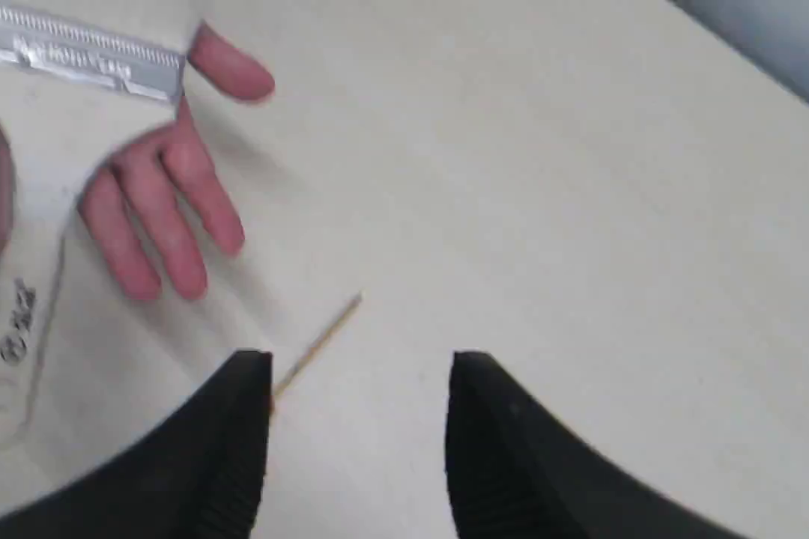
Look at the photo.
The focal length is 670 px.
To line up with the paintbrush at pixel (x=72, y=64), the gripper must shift left.
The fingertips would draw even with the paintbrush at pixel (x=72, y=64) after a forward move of 14 cm.
